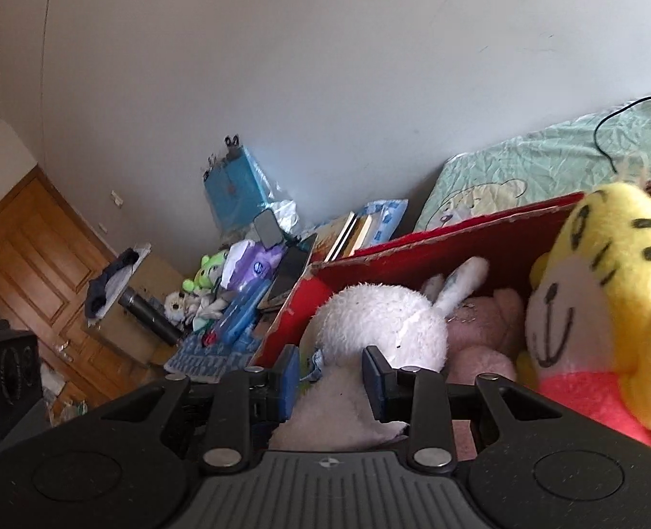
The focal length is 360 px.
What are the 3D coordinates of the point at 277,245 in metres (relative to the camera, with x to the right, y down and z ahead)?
(-0.108, -0.043, 0.814)

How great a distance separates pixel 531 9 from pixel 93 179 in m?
1.843

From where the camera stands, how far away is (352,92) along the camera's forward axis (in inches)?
24.40

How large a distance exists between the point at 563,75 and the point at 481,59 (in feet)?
0.443

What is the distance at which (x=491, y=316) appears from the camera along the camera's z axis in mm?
188

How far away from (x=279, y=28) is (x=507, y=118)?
44.5cm

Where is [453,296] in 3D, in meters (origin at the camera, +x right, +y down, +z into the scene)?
(0.074, 0.019, 0.198)

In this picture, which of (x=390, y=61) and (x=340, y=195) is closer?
(x=390, y=61)

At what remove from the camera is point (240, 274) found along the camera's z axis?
775 millimetres

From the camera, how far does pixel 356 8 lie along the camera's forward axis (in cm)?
48.8

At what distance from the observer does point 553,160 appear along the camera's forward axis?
1.344 ft

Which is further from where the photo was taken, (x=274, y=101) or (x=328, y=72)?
(x=274, y=101)

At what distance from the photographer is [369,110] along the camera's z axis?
0.635 meters

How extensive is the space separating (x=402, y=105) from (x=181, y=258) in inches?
50.27

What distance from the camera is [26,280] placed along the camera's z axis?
1.779 metres

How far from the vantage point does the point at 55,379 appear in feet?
6.044

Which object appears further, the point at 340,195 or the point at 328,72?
the point at 340,195
